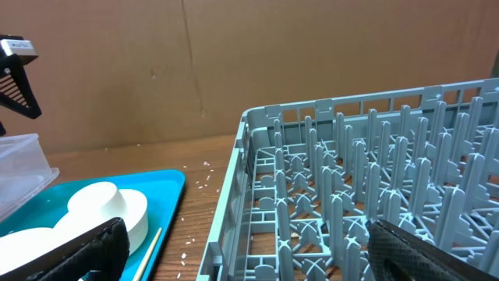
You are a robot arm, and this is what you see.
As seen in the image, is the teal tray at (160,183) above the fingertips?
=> Yes.
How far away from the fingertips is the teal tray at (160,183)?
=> The gap is 41.7 cm.
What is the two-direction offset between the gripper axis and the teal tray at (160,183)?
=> Go 16.6 cm to the left and 20.3 cm down.
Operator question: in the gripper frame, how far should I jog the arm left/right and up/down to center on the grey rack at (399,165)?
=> To line the gripper up with the grey rack at (399,165) in its own frame, it should move 20.5 cm to the right and 10.1 cm down.
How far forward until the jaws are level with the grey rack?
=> The grey rack is 22.4 cm ahead.
